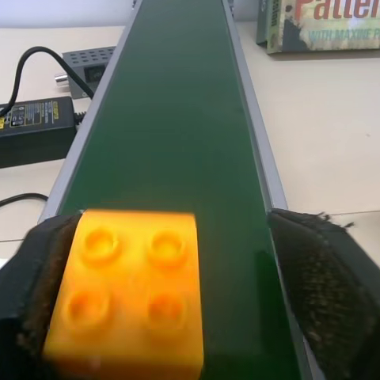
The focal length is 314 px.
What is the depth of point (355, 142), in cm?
26.4
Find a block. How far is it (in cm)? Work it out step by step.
Position in the image: (127, 288)
Endpoints: (58, 295), (200, 295)
Size in the image = 200 - 58 = 142 px
True size ~ 3.3 cm
Depth = focal length * true size / size in the image = 314 * 3.3 / 142 = 7.3 cm
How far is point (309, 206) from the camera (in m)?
0.215
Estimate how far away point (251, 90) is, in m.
0.190
